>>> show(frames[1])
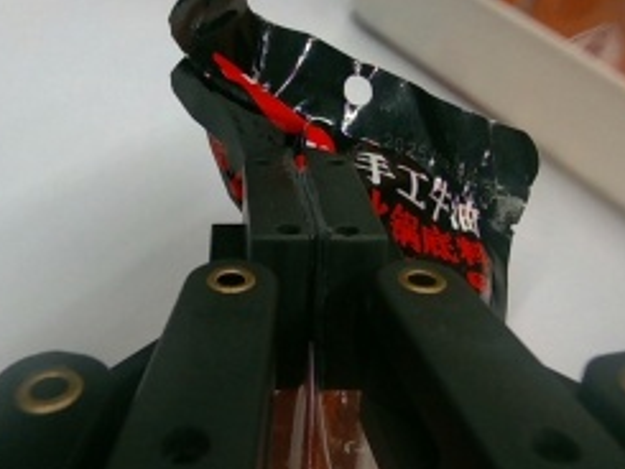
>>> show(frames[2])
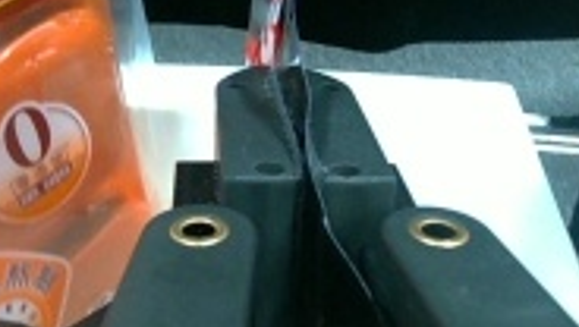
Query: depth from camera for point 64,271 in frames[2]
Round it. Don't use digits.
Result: twenty centimetres
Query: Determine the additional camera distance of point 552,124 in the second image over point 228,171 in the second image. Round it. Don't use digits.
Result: one hundred twenty-two centimetres
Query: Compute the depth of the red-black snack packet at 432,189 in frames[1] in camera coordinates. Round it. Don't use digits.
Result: fourteen centimetres
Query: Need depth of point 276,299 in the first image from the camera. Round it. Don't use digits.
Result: seven centimetres
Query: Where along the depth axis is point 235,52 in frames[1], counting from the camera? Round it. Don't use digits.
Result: eleven centimetres
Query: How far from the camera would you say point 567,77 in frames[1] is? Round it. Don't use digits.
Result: twenty-three centimetres
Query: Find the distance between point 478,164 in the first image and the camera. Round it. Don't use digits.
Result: fourteen centimetres
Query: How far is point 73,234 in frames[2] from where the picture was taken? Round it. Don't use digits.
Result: twenty centimetres
